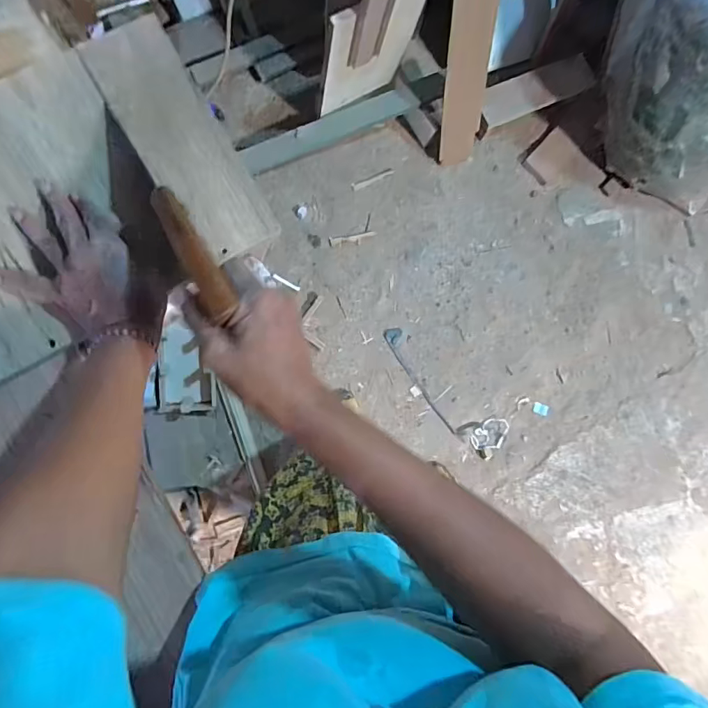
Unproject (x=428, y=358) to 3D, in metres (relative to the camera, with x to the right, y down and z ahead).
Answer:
(0.193, 0.012, 1.226)

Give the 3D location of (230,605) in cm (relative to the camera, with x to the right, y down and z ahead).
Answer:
(-10.2, 20.7, 38.9)

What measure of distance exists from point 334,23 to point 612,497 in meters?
1.283

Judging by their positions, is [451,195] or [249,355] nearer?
[249,355]

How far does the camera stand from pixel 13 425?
38.6cm

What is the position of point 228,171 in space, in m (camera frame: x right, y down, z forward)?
(-0.110, -0.161, 0.415)

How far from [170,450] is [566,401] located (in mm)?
1011

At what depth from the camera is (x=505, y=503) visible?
1.200m

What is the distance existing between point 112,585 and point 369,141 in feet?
4.038

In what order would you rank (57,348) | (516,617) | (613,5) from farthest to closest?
(613,5), (57,348), (516,617)

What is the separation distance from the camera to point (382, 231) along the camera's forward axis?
1246 millimetres

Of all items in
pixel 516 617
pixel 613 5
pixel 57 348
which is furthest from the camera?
pixel 613 5

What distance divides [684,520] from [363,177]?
126.0cm

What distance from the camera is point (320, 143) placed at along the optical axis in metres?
1.205

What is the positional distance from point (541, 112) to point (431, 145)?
332 millimetres

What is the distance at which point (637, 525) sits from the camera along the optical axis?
1.248 metres

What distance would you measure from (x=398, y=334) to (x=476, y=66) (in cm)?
63.4

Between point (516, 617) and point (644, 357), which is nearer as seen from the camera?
point (516, 617)

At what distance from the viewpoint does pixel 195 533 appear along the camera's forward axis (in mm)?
1085

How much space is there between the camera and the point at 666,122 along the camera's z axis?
109.7 cm

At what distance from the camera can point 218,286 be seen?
29.2 centimetres

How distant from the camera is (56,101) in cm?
40.3

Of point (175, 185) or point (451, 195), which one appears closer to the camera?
point (175, 185)
